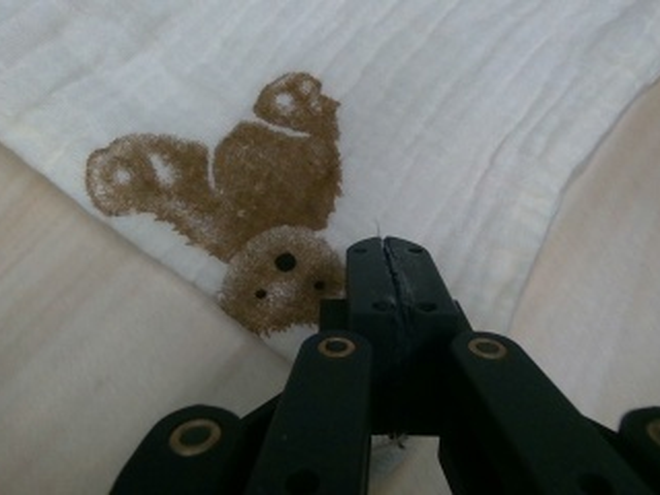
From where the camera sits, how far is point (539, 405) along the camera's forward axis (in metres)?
0.057

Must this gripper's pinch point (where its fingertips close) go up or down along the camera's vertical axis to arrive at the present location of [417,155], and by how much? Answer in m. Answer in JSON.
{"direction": "up", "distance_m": 0.034}

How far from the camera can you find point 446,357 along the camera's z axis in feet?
0.238

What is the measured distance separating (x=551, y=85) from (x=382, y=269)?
0.296 ft

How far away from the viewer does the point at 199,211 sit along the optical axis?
0.401ft

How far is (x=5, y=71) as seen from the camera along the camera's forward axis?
0.135m

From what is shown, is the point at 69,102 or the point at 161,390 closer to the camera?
the point at 161,390

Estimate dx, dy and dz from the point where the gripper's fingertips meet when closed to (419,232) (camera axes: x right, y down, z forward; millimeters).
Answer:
(11, -12, 7)

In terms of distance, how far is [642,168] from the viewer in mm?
126

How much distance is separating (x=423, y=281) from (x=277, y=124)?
7.0 cm

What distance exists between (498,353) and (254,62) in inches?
4.31

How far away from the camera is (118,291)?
11.7cm

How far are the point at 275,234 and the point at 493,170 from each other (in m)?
0.064

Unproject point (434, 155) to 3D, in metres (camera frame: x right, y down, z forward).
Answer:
(0.030, -0.026, 0.127)

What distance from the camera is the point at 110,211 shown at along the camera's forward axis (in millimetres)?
123

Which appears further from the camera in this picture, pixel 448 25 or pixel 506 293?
pixel 448 25

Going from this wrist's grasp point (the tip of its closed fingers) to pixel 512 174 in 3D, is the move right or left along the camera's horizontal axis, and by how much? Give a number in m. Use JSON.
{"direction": "right", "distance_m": 0.038}

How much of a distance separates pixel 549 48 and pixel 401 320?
0.366ft

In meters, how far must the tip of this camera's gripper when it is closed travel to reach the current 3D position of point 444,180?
0.034

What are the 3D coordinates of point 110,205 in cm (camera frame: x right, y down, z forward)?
(-6.0, -1.1, 12.3)

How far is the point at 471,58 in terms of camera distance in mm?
136

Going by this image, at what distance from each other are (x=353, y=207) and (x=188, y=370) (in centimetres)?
6.0

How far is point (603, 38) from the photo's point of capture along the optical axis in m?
0.138

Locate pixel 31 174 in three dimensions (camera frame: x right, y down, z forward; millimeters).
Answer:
(-82, -20, 126)
